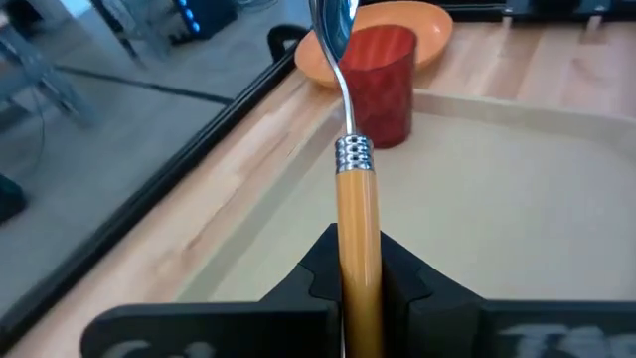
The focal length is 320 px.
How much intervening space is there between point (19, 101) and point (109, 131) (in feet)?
5.070

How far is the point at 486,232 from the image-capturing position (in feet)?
0.944

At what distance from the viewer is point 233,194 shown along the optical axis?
406 millimetres

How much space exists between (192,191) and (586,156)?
0.449m

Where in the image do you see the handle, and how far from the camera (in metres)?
[358, 249], 0.079 metres

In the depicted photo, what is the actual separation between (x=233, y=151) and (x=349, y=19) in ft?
1.250

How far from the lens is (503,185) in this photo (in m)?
0.313

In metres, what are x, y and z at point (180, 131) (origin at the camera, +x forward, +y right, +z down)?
(2.301, -1.008, -0.366)

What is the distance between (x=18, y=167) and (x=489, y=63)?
3.382 m

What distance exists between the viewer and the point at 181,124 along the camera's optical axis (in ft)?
7.743

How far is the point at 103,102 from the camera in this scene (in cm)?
296.1

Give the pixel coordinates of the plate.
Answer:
(419, 31)

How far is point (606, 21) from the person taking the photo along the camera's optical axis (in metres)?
0.439

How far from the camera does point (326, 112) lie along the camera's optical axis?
0.431 m

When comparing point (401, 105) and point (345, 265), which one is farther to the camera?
point (401, 105)

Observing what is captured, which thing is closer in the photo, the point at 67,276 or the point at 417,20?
the point at 67,276

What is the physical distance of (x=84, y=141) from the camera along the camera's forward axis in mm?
2554

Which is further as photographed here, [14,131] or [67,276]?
[14,131]

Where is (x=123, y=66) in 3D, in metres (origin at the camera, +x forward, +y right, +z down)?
(3.461, -2.141, -1.265)
